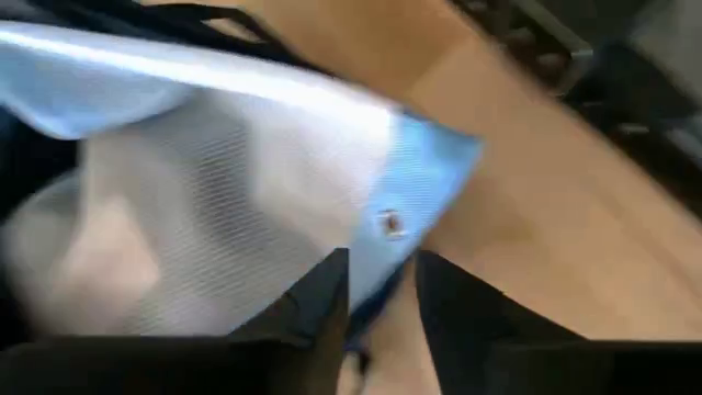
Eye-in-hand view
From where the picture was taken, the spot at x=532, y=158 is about 18.1 centimetres away.
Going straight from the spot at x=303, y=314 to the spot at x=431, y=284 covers 3.6 centimetres.
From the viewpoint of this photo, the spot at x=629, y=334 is 16.0 centimetres away.
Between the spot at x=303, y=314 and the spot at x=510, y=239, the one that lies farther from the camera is the spot at x=510, y=239.
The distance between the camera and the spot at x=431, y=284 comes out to 8.6 centimetres.
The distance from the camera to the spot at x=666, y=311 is 15.6 centimetres.
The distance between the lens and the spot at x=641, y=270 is 16.1 centimetres.
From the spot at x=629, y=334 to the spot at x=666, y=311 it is 1.8 centimetres.
